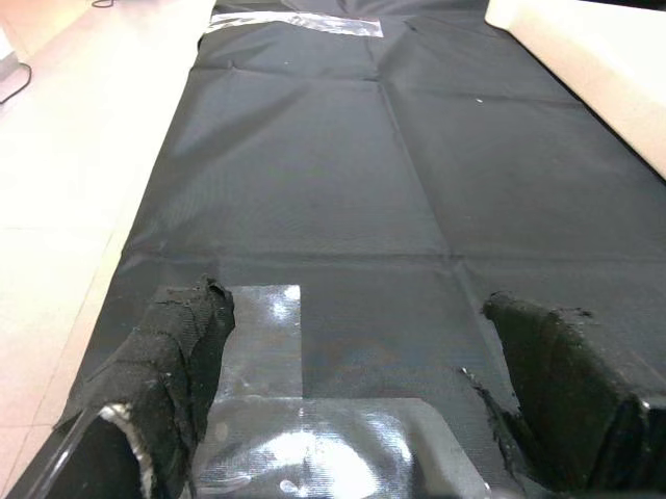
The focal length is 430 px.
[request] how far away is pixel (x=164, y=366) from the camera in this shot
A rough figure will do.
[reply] 7 centimetres
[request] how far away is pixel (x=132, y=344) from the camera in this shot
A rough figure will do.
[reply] 7 centimetres
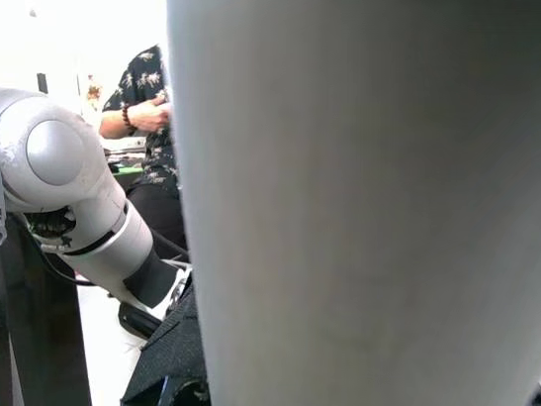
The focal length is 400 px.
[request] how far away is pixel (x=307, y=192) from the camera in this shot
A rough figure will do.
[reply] 5 centimetres
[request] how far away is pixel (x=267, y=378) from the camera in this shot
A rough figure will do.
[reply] 6 centimetres
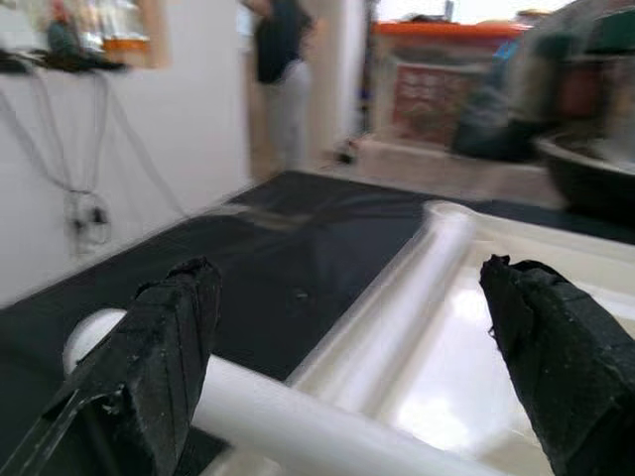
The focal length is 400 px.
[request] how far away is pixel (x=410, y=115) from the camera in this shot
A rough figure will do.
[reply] 99 centimetres
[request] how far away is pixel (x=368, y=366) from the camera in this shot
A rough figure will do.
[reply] 27 centimetres
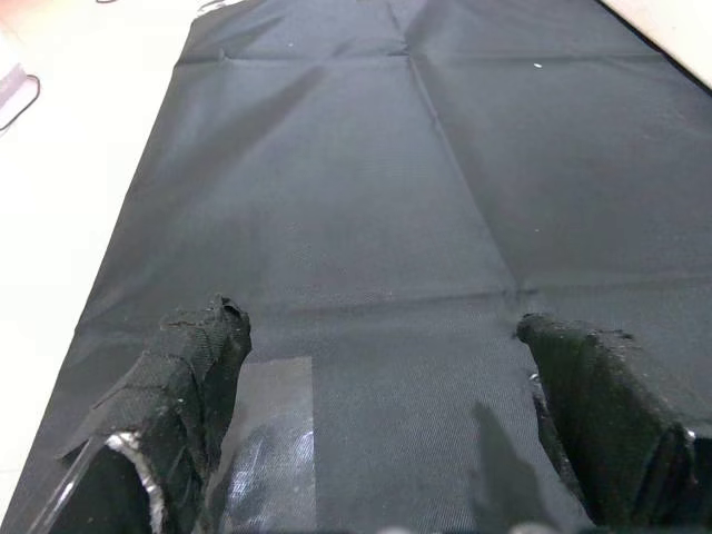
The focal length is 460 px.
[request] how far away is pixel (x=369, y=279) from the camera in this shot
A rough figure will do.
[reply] 24 centimetres
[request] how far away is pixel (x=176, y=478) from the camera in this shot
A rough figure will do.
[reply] 7 centimetres
